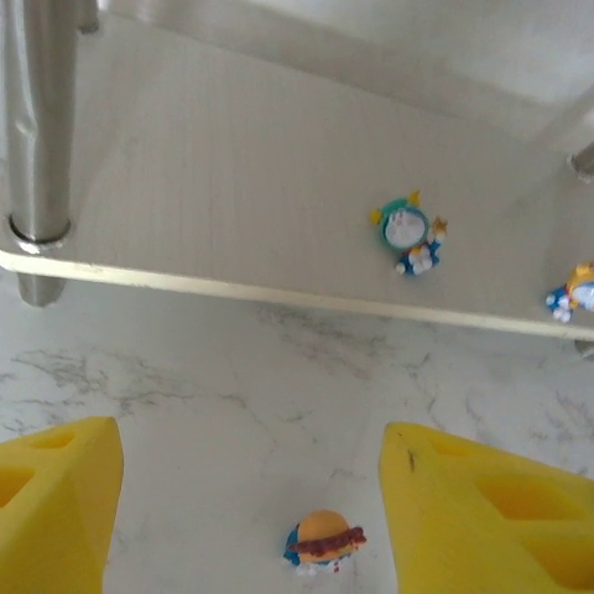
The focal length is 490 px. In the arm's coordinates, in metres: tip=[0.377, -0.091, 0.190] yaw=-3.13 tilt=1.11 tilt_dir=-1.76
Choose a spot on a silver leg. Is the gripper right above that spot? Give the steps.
Silver leg: pixel (40, 34)
Where the gripper would land: (120, 533)
Gap right in the picture ≈ -0.066 m
Gap up in the picture ≈ 0.115 m
Picture right, in the arm's axes = (cos(yaw), sin(yaw)) = (cos(-3.13), sin(-3.13)) = (-1.000, -0.012)
Picture up, in the arm's axes = (-sin(yaw), cos(yaw)) = (0.012, -1.000)
Move = gap right * picture right + gap up * picture up = -0.066 * (-1.000, -0.012) + 0.115 * (0.012, -1.000) = (0.067, -0.114) m
Target = tip + move = (0.377, -0.091) + (0.067, -0.114) = (0.444, -0.205) m
Distance to move = sqrt(0.067^2 + (-0.114)^2) = 0.132 m
Lined up (within 0.02 m)? 0.132 >= 0.02, so no
